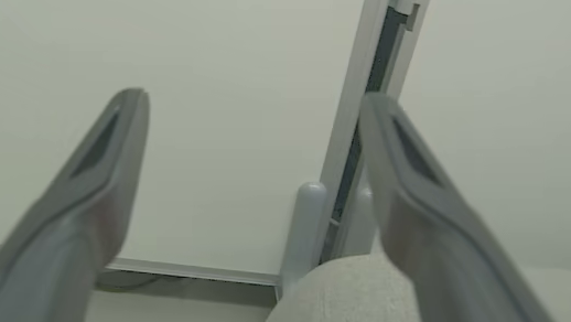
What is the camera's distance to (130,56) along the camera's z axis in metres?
0.627

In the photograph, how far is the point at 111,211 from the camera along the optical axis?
0.273ft

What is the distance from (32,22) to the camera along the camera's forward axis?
0.595 metres

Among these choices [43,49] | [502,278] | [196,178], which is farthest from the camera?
[196,178]

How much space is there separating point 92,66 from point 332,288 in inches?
15.50

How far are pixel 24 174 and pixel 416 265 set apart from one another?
709 mm

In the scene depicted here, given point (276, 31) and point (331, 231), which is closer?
point (276, 31)

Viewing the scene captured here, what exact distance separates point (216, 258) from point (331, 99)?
0.288 meters

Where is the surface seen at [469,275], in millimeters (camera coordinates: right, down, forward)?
(23, 14, 72)

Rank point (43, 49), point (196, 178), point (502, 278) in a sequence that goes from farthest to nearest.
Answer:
point (196, 178)
point (43, 49)
point (502, 278)

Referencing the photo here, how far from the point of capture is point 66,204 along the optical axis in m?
0.077

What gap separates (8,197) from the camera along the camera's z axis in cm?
70.9

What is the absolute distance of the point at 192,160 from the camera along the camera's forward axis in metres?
0.707

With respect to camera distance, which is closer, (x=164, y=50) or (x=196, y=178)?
(x=164, y=50)

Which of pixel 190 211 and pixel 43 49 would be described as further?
pixel 190 211

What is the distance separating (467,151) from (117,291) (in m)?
0.545

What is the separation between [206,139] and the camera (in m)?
0.694

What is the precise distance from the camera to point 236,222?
0.763 meters

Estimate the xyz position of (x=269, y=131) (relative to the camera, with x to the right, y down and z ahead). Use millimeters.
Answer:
(-22, -38, 696)

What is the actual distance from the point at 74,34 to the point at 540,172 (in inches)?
25.11

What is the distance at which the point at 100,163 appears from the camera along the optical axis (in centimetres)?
8.5

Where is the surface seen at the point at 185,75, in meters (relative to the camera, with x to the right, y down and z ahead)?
(-0.124, -0.104, 0.647)

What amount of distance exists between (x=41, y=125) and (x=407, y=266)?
66.4cm
